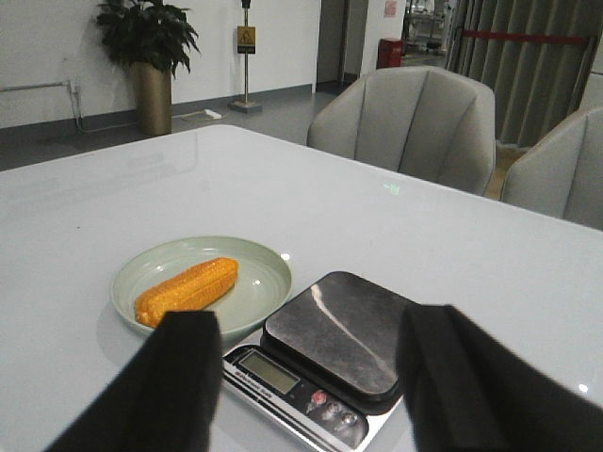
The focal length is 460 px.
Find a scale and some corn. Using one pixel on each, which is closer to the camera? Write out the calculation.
Scale: at (317, 371), depth ≈ 40.0 cm
Corn: at (193, 289), depth ≈ 47.9 cm
Depths: 40.0 < 47.9
Answer: scale
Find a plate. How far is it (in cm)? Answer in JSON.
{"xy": [260, 291], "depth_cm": 53.6}
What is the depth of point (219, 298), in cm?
52.1
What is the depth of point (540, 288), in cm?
59.7
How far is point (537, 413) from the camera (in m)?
0.075
